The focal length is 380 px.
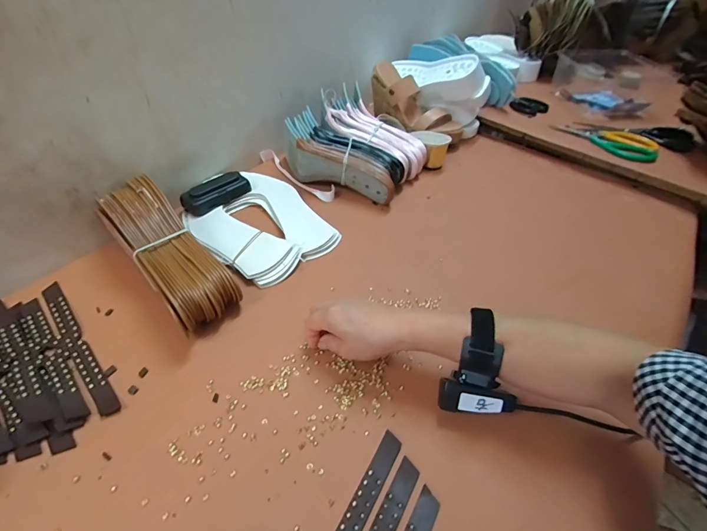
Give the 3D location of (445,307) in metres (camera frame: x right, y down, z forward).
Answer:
(0.148, 0.067, 0.608)

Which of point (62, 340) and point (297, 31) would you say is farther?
point (297, 31)

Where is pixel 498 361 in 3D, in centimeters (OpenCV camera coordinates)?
(13.2, 8.7, 34.3)

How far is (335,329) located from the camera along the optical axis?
15.19 inches

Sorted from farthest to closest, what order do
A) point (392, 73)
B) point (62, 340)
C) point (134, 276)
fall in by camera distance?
point (392, 73) > point (134, 276) > point (62, 340)

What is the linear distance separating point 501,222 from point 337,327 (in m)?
0.422

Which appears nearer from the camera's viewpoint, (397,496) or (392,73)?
(397,496)

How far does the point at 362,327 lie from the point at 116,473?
0.853 ft

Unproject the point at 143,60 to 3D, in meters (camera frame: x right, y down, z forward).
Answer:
(-0.273, -0.266, 0.490)

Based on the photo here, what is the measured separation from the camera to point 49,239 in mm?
497

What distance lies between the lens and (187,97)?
1.829 ft

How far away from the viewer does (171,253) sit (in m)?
0.464

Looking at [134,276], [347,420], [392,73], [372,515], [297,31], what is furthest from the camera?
[392,73]

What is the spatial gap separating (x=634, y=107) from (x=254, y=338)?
0.906 meters

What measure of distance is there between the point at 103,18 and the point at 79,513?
515mm

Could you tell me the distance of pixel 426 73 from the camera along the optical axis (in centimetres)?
80.8

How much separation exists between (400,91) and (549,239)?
41.0 cm

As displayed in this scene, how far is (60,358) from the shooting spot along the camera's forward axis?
411 mm

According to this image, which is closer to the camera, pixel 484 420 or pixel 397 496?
pixel 397 496

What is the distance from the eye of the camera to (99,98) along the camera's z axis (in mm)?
469

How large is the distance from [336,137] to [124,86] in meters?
0.310

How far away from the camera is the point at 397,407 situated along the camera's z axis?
0.397m

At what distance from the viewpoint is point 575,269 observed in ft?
2.006
